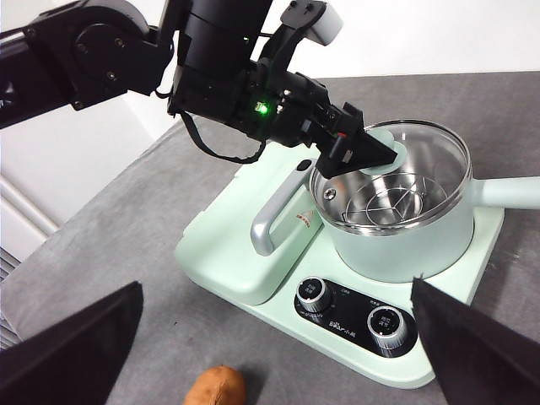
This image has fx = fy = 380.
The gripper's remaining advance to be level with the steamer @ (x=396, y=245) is 206 millimetres.
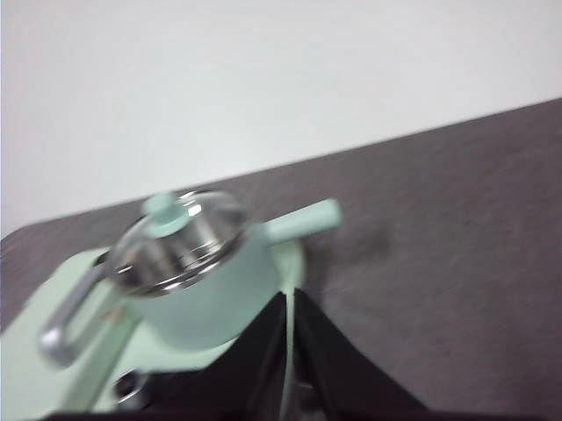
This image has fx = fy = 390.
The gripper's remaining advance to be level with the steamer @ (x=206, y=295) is 195 millimetres.
